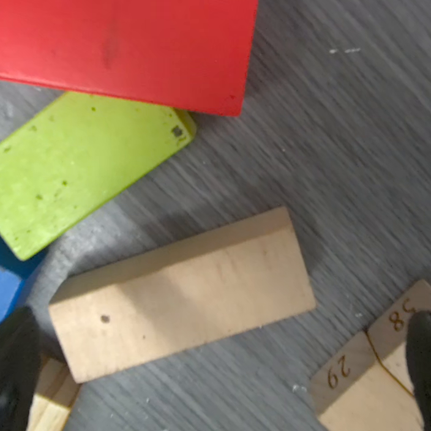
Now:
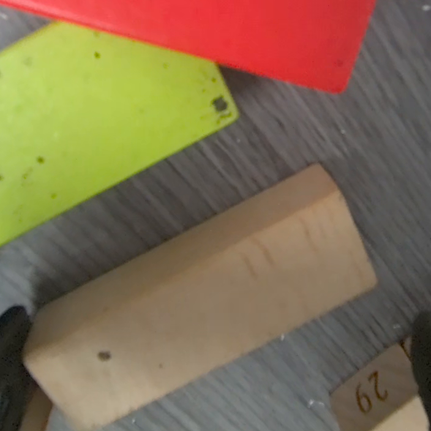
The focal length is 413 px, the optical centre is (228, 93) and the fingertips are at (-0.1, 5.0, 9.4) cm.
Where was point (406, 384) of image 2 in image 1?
[364, 360]
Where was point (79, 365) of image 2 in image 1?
[85, 322]
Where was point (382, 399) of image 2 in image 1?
[345, 375]
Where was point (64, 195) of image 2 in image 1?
[82, 206]
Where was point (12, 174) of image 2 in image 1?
[48, 194]
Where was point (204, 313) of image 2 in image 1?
[184, 294]
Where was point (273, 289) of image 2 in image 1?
[235, 292]
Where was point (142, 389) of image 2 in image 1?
[128, 353]
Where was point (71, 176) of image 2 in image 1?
[85, 192]
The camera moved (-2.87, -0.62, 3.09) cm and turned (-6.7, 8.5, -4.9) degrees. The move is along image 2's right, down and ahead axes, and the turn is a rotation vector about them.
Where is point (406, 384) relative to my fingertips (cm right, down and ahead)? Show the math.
In image 1: (364, 360)
Lens distortion: small
Without the rotation = (364, 360) rotated by (6.7, -8.5, 4.9) degrees = (274, 296)
Disparity in x = 274 - 406 = -132 px
Pixels from centre = 274 - 228 = 46 px
Depth = (focal length * move right - pixels from centre * move ahead) / disparity = (413 * (-2.87) - 46 * 3.09) / (-132) = (-1185.31 - 142.14) / (-132) = -1327.45 / (-132) = 10.1 cm
Right of the camera: about 4.4 cm
Down from the camera: about 6.7 cm
Offset = (right, down, depth) - fingertips = (4.4, 6.7, 10.1) - (-0.1, 5.0, 9.4) = (4.5, 1.7, 0.7) cm
If I closed now, would that point be between the fingertips? maybe
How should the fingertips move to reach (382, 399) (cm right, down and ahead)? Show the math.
In image 1: (345, 375)
Lens distortion: small
Without the rotation = (345, 375) rotated by (6.7, -8.5, 4.9) degrees = (255, 309)
Disparity in x = 255 - 382 = -127 px
Pixels from centre = 255 - 228 = 27 px
Depth = (focal length * move right - pixels from centre * move ahead) / disparity = (413 * (-2.87) - 27 * 3.09) / (-127) = (-1185.31 - 83.43) / (-127) = -1268.74 / (-127) = 10.0 cm
Right of the camera: about 3.8 cm
Down from the camera: about 7.0 cm
Offset = (right, down, depth) - fingertips = (3.8, 7.0, 10.0) - (-0.1, 5.0, 9.4) = (3.9, 2.0, 0.6) cm
If I closed now, would that point be between the fingertips? no
